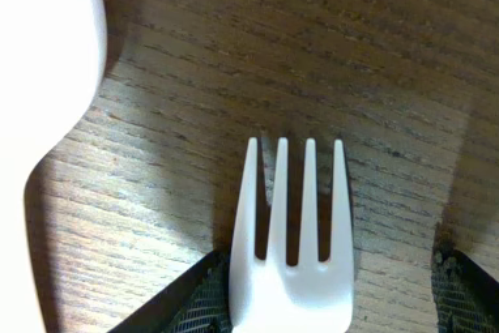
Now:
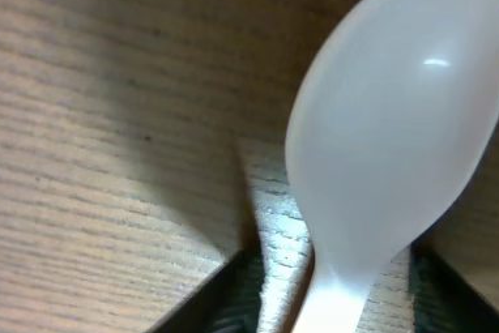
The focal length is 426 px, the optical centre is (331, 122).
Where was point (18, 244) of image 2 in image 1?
out of view
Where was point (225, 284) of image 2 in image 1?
on the gripper
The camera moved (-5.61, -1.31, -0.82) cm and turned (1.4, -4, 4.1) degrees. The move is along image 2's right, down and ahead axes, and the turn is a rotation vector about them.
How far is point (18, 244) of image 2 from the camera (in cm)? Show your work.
Match in image 1: out of view, so can't triangulate
Depth by eye ≈ 9.4 cm
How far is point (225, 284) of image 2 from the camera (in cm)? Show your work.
Match in image 1: it moves with the camera, so can't triangulate
Depth by eye ≈ 7.4 cm
